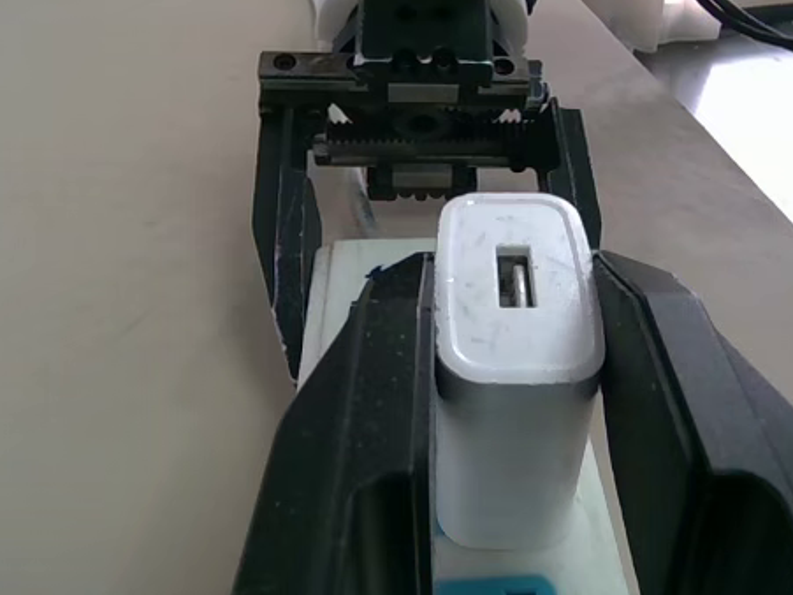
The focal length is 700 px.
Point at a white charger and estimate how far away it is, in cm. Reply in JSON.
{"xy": [512, 379], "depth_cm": 8.4}
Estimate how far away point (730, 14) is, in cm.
31.6
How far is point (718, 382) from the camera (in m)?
0.068
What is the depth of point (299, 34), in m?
0.343
